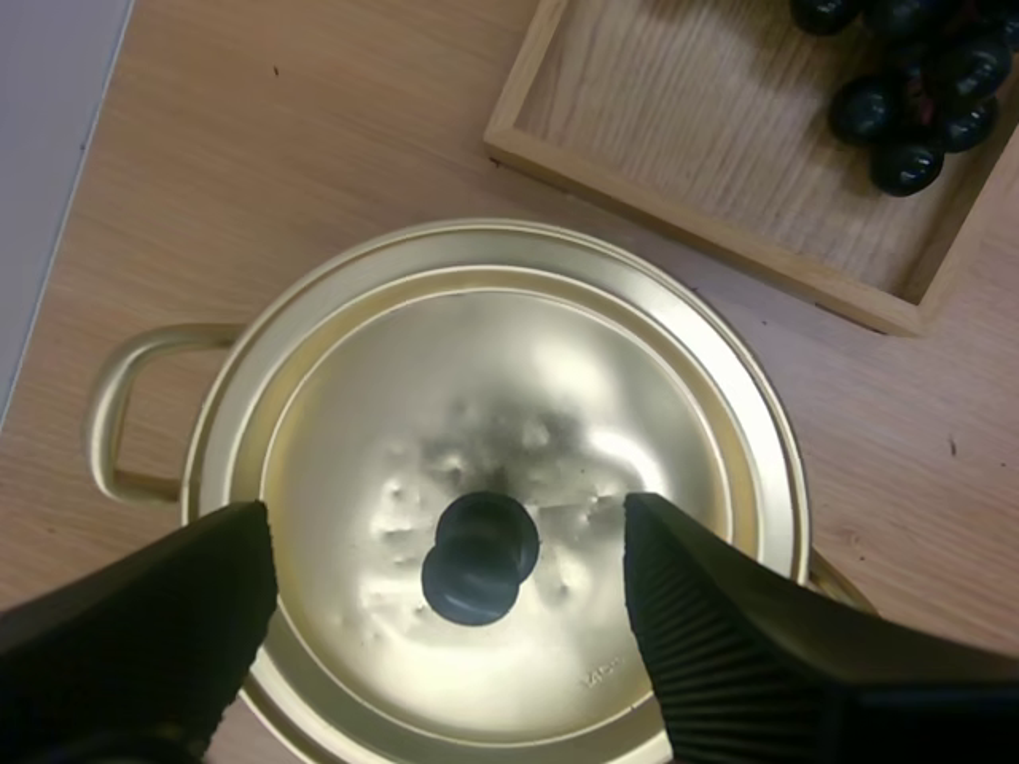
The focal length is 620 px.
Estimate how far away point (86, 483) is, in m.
0.253
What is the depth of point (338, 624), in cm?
17.9
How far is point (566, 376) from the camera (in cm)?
16.3
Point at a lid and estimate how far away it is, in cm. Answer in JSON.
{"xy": [521, 362], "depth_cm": 16.3}
